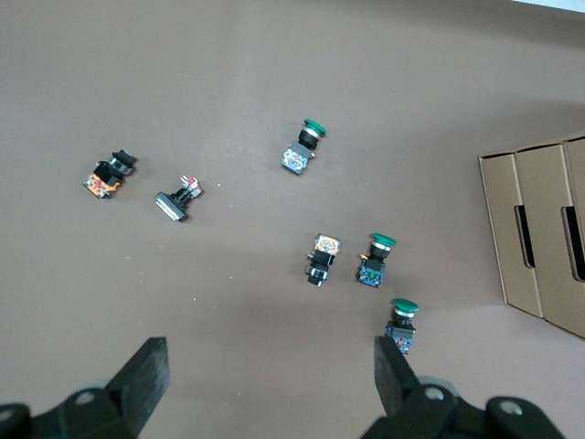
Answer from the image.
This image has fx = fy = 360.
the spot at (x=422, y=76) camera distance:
0.539 m
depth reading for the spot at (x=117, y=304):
0.548 m
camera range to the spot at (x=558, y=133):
0.547 m
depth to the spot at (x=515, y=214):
0.488 m
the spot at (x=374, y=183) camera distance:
0.546 m
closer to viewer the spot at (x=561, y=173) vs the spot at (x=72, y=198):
the spot at (x=561, y=173)
